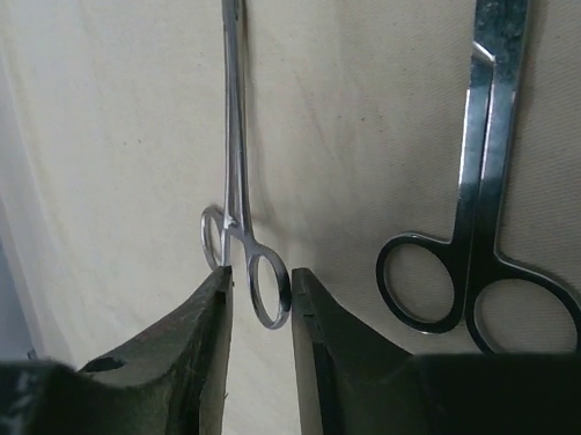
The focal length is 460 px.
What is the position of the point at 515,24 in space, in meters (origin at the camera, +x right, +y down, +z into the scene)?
(0.042, -0.036, 0.084)

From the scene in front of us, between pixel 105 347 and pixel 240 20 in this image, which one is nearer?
pixel 240 20

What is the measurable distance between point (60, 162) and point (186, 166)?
0.581 feet

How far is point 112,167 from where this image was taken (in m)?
0.25

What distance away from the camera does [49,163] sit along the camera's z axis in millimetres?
339

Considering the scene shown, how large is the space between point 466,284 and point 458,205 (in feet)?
0.06

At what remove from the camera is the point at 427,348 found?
4.94 inches

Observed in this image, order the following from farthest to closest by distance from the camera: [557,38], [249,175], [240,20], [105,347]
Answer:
1. [105,347]
2. [249,175]
3. [240,20]
4. [557,38]

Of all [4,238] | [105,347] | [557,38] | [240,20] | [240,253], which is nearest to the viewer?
[557,38]

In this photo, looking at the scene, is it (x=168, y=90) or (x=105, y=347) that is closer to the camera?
(x=168, y=90)

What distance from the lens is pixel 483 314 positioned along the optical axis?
0.11 meters

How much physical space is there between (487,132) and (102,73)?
19.3cm

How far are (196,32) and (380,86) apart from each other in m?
0.08

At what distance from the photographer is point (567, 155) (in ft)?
0.28

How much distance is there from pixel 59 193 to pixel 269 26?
0.909ft

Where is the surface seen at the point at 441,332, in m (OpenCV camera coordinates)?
(0.039, 0.030, 0.119)

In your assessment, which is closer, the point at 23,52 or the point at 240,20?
the point at 240,20

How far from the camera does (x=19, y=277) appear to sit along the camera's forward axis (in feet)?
2.10

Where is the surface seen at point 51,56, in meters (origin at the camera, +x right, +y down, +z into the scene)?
(-0.144, -0.097, 0.265)

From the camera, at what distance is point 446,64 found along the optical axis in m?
0.10

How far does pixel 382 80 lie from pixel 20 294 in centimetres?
73.7

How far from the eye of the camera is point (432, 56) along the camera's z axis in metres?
0.10

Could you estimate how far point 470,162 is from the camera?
99 mm
